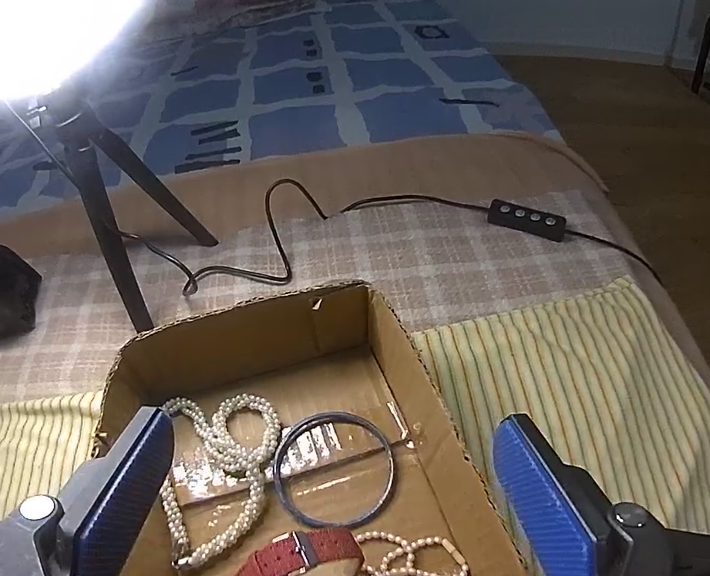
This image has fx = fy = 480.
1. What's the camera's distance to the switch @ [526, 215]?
39.1 cm
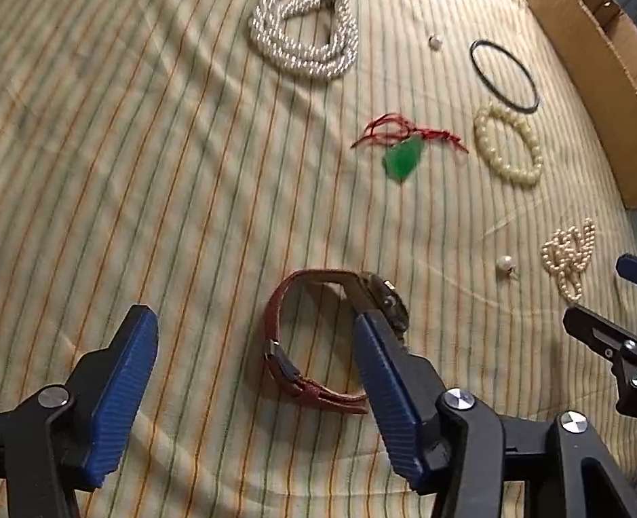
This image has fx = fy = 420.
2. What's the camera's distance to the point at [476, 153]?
24.1 cm
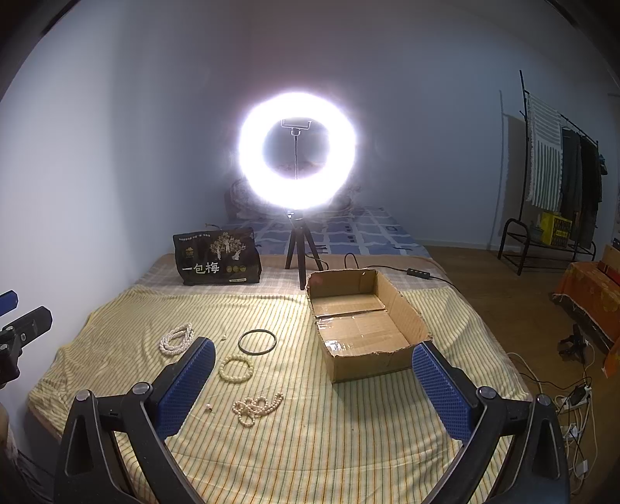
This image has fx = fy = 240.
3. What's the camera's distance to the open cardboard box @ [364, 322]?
46.0 cm
